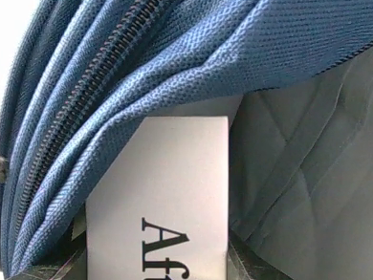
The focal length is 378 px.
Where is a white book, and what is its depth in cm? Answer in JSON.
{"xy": [159, 199], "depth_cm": 11.3}
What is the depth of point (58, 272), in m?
0.09
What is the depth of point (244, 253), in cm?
10.8
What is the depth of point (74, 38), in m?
0.10
